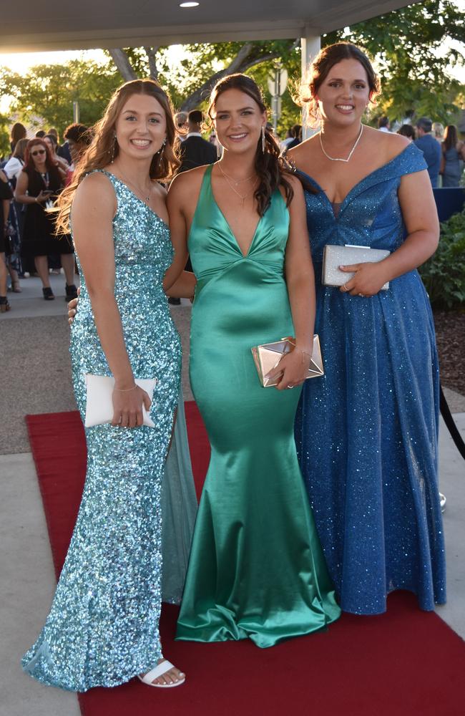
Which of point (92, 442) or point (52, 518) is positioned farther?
point (52, 518)

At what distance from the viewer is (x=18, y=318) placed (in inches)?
407

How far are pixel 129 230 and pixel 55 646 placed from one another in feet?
5.01

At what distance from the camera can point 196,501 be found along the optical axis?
384 cm

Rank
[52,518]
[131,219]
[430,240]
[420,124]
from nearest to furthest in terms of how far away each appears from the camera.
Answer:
[131,219] → [430,240] → [52,518] → [420,124]

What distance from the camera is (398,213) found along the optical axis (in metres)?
3.62

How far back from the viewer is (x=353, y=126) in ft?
11.7

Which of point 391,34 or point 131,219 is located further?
point 391,34

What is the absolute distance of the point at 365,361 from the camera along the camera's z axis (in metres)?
3.61

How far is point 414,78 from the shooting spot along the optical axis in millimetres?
16422

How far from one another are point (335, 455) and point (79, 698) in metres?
1.41

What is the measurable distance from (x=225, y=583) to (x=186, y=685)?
472 millimetres

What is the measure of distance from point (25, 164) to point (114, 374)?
8803mm

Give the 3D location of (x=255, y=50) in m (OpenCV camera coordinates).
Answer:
(0.51, -7.00, 19.89)

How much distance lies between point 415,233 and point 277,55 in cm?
1738

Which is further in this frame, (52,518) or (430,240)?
(52,518)

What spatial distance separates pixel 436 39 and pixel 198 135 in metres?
6.83

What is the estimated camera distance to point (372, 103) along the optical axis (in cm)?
377

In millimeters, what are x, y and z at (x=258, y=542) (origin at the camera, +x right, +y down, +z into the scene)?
(104, 737, 3494)

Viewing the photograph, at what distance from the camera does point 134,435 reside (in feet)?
10.3

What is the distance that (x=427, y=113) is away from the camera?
17.4 metres

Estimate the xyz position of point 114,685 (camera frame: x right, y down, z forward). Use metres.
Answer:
(-0.43, 1.18, 3.15)

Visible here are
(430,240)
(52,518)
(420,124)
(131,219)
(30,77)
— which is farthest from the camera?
(30,77)
